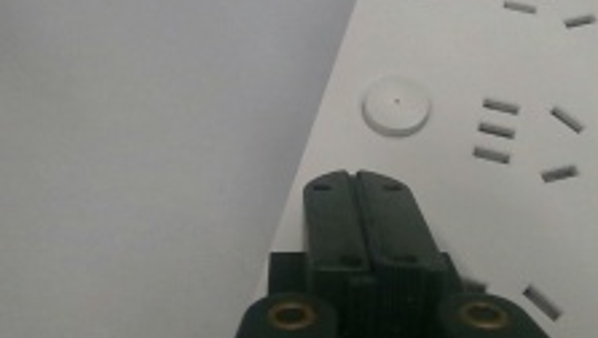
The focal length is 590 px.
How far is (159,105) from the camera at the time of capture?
0.566 ft

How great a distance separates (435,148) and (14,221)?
0.112m

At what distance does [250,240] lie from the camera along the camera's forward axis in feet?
0.499

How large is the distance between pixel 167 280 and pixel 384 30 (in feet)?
0.271

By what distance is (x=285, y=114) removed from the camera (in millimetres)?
170

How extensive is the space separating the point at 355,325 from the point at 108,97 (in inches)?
5.01

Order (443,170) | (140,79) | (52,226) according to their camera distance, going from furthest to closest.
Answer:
(140,79), (52,226), (443,170)

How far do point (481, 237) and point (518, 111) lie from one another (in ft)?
0.105

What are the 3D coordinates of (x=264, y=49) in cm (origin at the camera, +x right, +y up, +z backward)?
(-1.1, 3.7, -18.1)

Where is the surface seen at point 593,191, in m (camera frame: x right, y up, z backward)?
(0.061, -0.005, -0.121)

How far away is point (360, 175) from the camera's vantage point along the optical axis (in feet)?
0.321

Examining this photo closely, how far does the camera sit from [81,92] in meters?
0.175

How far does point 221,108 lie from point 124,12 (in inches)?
1.99

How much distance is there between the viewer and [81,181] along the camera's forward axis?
161mm

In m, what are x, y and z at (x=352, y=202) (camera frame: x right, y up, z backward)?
(0.008, -0.005, -0.091)

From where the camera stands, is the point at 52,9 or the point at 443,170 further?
the point at 52,9

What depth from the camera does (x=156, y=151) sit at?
16.5 centimetres

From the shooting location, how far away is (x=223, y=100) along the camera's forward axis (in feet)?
0.567

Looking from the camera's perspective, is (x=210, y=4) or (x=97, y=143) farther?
(x=210, y=4)

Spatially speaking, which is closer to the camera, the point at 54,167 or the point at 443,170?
the point at 443,170

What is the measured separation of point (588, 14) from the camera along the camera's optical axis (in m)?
0.143

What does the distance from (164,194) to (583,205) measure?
0.103 m

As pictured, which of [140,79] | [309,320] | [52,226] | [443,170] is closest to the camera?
[309,320]
